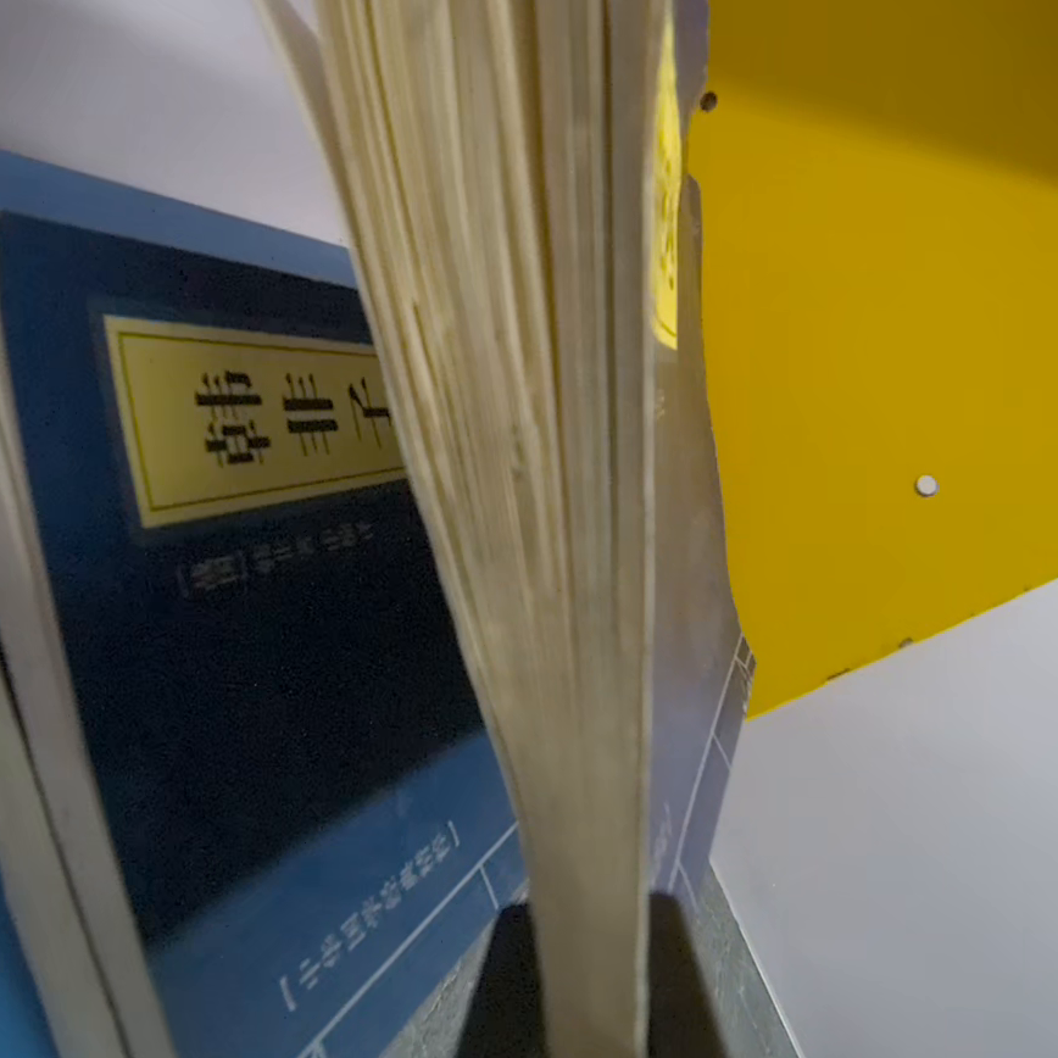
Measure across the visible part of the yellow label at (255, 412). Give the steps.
Physical span ≈ 2.8 cm
Edge pixels: (240, 331), (273, 504)
Span in the image = sqrt((273 - 240)^2 + (504 - 331)^2) = 176 px
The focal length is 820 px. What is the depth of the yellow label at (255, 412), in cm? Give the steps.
Distance = focal length * physical span / span in the image = 820 * 2.8 / 176 = 13.0 cm
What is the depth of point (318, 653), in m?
0.141
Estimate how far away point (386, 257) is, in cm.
6.3
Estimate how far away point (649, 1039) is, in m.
0.071
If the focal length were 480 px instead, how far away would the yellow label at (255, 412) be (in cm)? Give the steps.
Distance = focal length * physical span / span in the image = 480 * 2.8 / 176 = 7.6 cm
